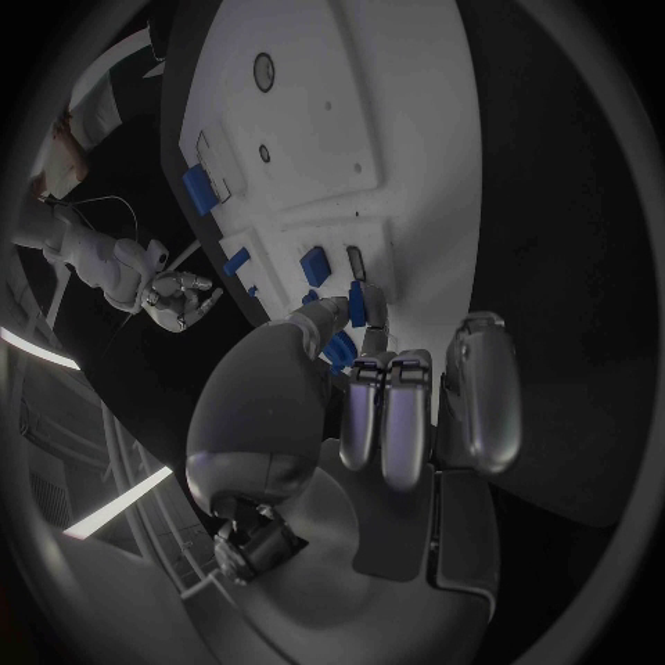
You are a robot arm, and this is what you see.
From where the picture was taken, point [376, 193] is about 4 inches away.
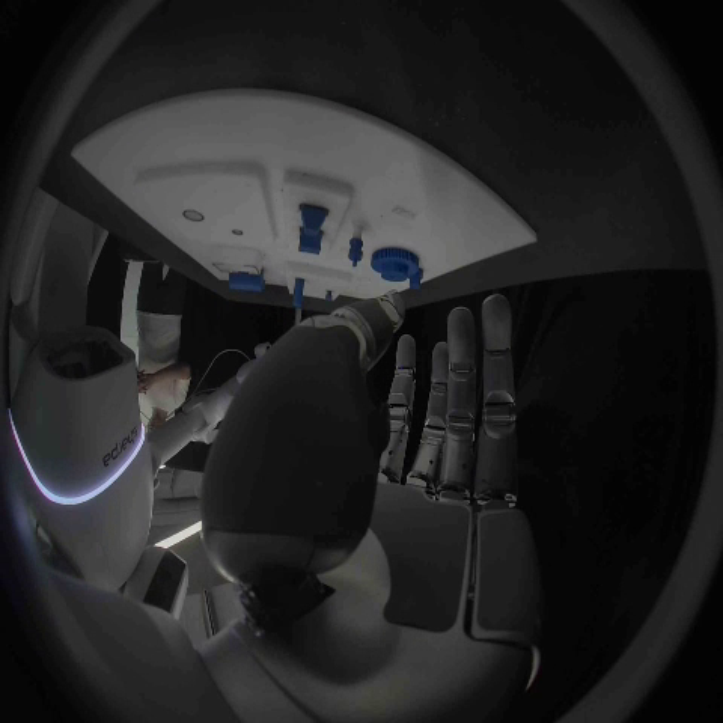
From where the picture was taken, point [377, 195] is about 5 inches away.
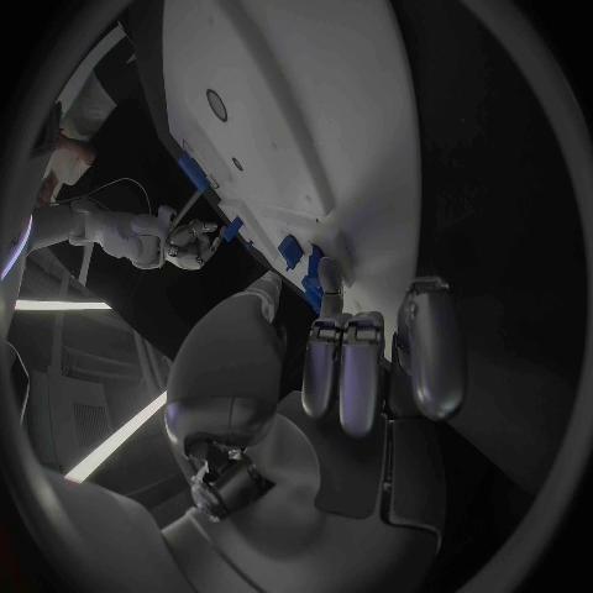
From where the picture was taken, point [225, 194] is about 11 inches away.
